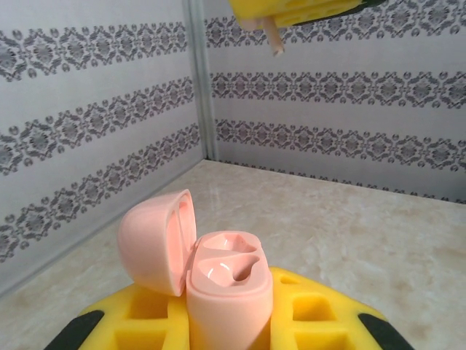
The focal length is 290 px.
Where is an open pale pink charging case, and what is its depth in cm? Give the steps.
Pixel: (227, 280)
Opposite edges: (145, 201), (259, 332)
Apparent span = √((259 - 145)² + (332 - 201)²) = 174 px
Actual span ≈ 4.0 cm
Distance from the camera = focal length × actual span / apparent span = 290 × 4.0 / 174 = 6.7 cm
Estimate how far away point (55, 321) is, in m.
0.400
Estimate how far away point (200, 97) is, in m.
0.830
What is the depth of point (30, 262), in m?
0.505
